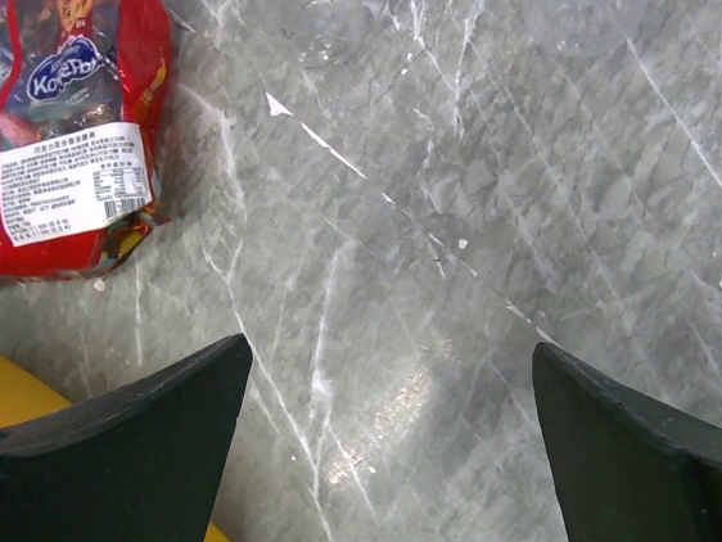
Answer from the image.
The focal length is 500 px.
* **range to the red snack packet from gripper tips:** 11.7 inches
